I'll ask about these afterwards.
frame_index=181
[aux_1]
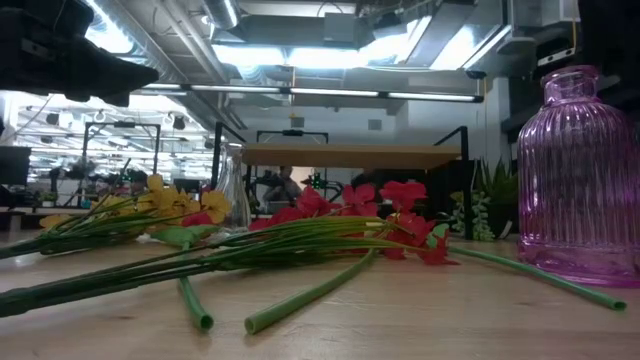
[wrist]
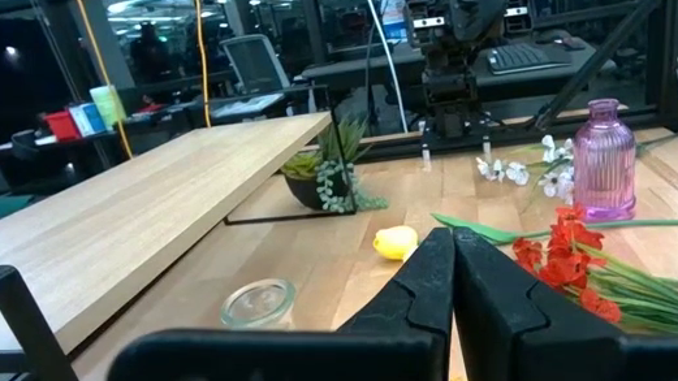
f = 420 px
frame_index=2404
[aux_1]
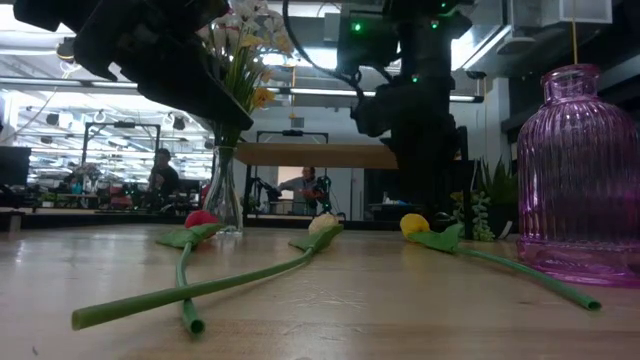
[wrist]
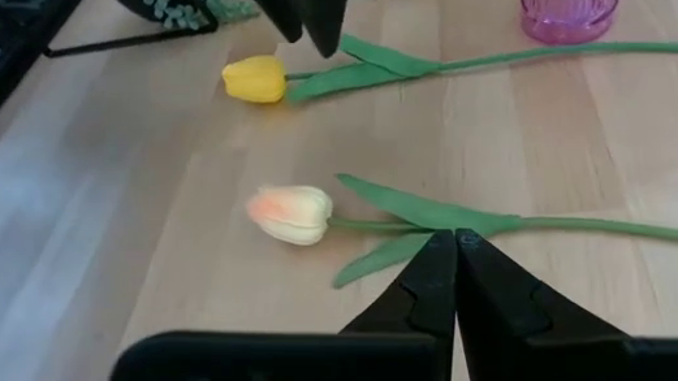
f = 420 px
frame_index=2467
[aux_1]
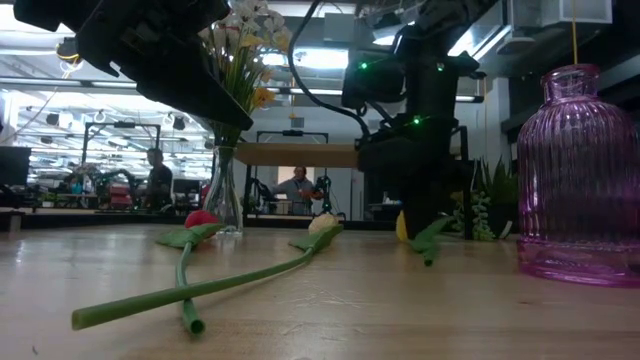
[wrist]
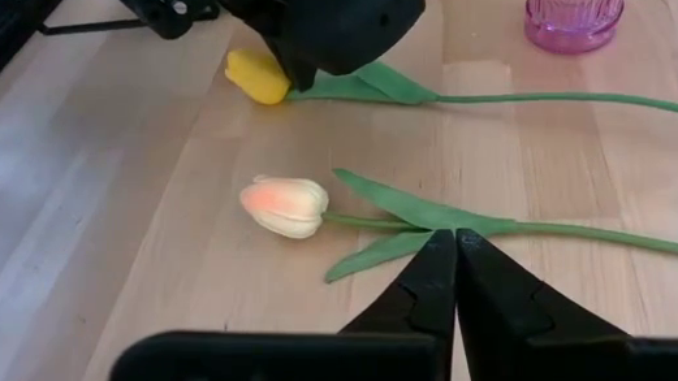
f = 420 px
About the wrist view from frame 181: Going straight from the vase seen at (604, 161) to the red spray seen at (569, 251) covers 5.3 inches.
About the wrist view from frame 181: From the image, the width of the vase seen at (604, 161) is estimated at 2.4 inches.
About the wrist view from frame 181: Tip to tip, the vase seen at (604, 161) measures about 5.1 inches.
